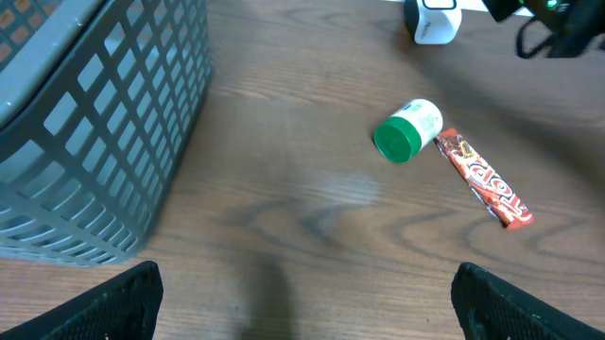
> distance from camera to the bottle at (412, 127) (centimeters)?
41.9 centimetres
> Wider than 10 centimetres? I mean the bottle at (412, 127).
no
